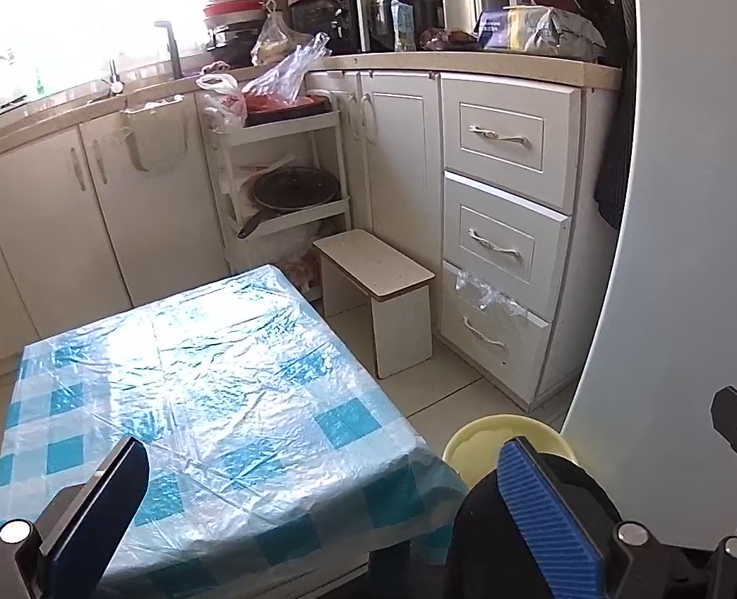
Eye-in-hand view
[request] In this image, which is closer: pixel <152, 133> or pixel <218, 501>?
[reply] pixel <218, 501>
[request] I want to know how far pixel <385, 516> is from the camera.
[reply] 39.1 cm
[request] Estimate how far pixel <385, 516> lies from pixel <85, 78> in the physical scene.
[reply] 187.2 cm
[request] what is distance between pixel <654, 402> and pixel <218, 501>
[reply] 55.2 cm
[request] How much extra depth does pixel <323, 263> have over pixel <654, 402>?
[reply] 76.9 cm
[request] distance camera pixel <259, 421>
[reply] 46.8 cm
